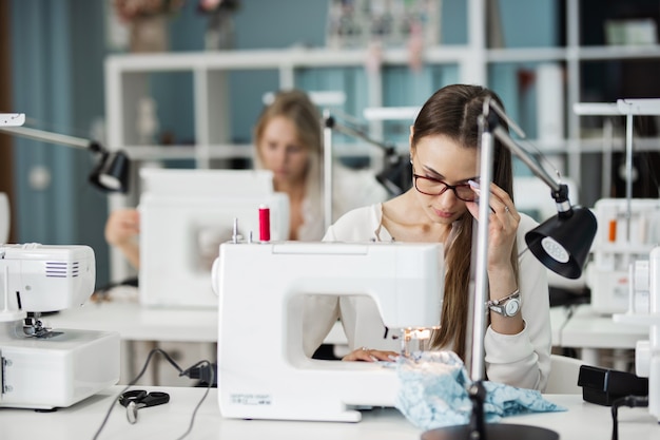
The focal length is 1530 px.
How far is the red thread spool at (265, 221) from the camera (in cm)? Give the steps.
Opposite edges: (264, 205), (264, 241)
Actual size across the line of sight ~ 6.3 cm
Size in the image = 241 - 205 = 36 px
Depth = focal length * actual size / size in the image = 1530 * 6.3 / 36 = 267.8 cm
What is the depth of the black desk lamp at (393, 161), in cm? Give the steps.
Opposite edges: (330, 114), (404, 192)
Actual size across the line of sight ~ 28.6 cm
Size in the image = sqrt((404 - 330)**2 + (192 - 114)**2) = 108 px
Depth = focal length * actual size / size in the image = 1530 * 28.6 / 108 = 405.2 cm
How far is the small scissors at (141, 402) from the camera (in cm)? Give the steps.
Opposite edges: (127, 420), (169, 394)
Actual size across the line of sight ~ 8.8 cm
Size in the image = sqrt((169 - 127)**2 + (420 - 394)**2) = 49 px
Depth = focal length * actual size / size in the image = 1530 * 8.8 / 49 = 274.8 cm
